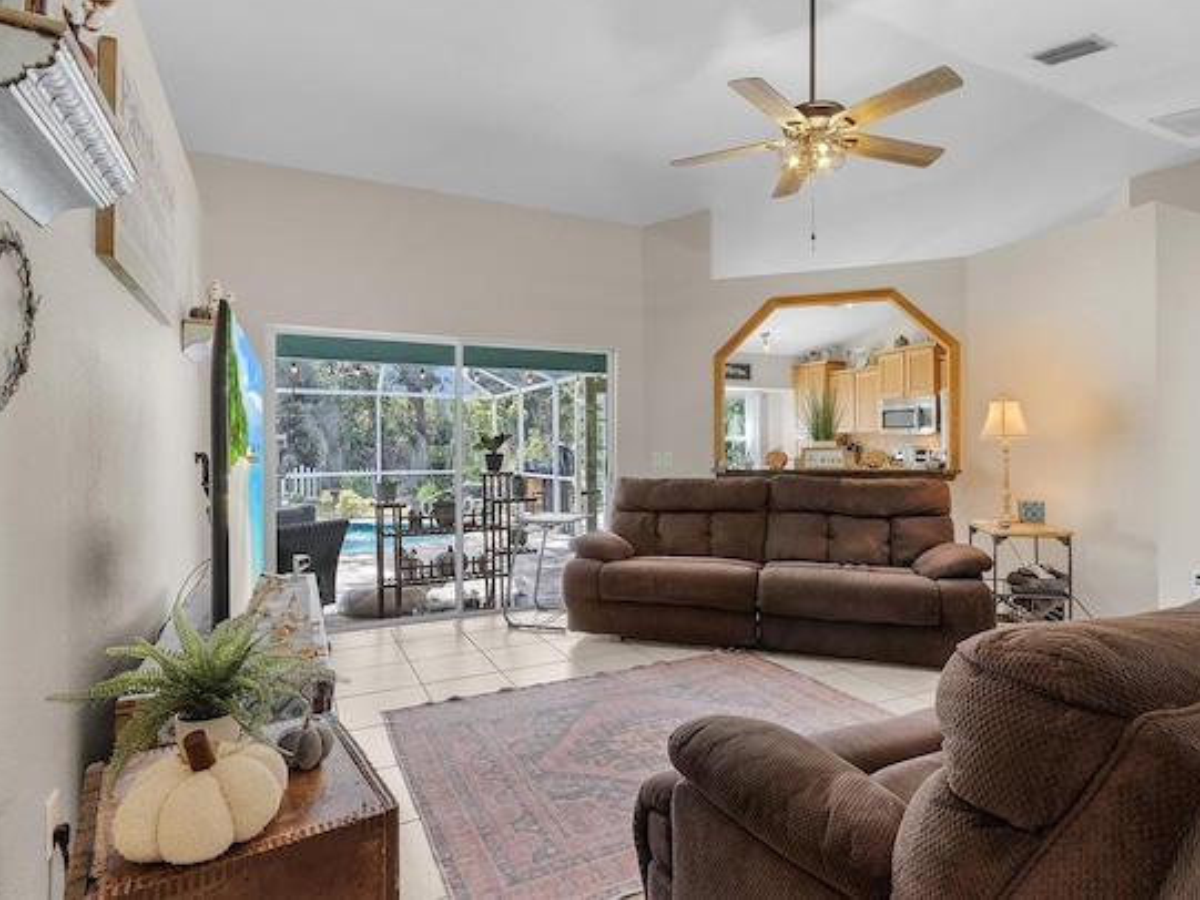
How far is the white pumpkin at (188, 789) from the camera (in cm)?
101.6
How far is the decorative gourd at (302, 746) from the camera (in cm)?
129.8
